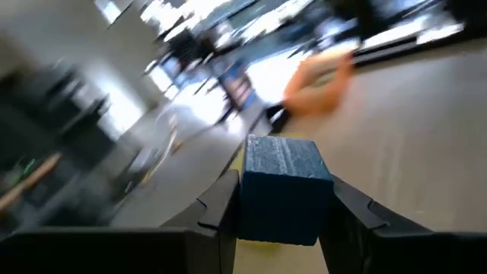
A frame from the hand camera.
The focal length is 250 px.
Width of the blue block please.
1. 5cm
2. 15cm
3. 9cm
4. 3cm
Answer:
4
